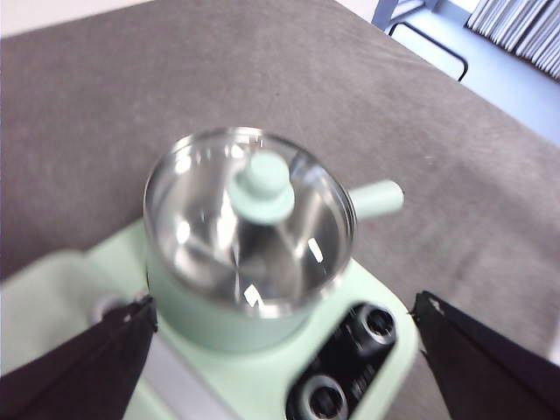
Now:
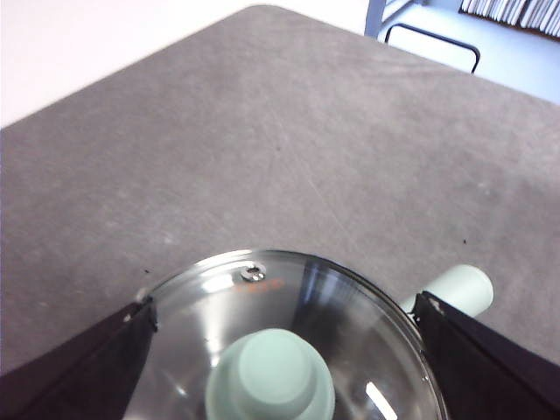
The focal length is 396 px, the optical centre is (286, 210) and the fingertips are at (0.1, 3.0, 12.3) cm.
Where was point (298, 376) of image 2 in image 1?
[280, 179]
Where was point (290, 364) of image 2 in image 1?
[278, 172]
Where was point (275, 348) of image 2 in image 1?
[271, 164]
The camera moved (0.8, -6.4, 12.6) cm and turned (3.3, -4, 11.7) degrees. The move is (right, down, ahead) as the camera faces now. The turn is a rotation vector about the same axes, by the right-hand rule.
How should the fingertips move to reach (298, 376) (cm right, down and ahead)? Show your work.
Same point in image 1: (280, 179)
Lens distortion: small
Corrected for the turn = (280, 179) rotated by (-3.3, 4, -11.7) degrees = (304, 201)
Disparity in y = 201 − 376 = -175 px
Pixels from centre = 201 − 210 = -9 px
Depth = (focal length × move down − pixels from centre × move ahead) / disparity = (396 × (-6.4) − (-9) × 12.6) / (-175) = (-2534.4 − (-113.4)) / (-175) = -2421 / (-175) = 13.8 cm
Right of the camera = (x − centre x) × depth / focal length = (298 − 286) × 13.8 / 396 = 0.4 cm
Down from the camera = (y − centre y) × depth / focal length = (376 − 210) × 13.8 / 396 = 5.8 cm
Offset = (right, down, depth) − fingertips = (0.4, 5.8, 13.8) − (0.1, 3.0, 12.3) = (0.3, 2.8, 1.5) cm
Between the fingers? no
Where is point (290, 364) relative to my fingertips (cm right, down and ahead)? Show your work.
Same point in image 1: (278, 172)
Lens distortion: small
Corrected for the turn = (278, 172) rotated by (-3.3, 4, -11.7) degrees = (300, 194)
Disparity in y = 194 − 364 = -170 px
Pixels from centre = 194 − 210 = -16 px
Depth = (focal length × move down − pixels from centre × move ahead) / disparity = (396 × (-6.4) − (-16) × 12.6) / (-170) = (-2534.4 − (-201.6)) / (-170) = -2332.8 / (-170) = 13.7 cm
Right of the camera = (x − centre x) × depth / focal length = (290 − 286) × 13.7 / 396 = 0.1 cm
Down from the camera = (y − centre y) × depth / focal length = (364 − 210) × 13.7 / 396 = 5.3 cm
Offset = (right, down, depth) − fingertips = (0.1, 5.3, 13.7) − (0.1, 3.0, 12.3) = (0.0, 2.3, 1.4) cm
Between the fingers? no
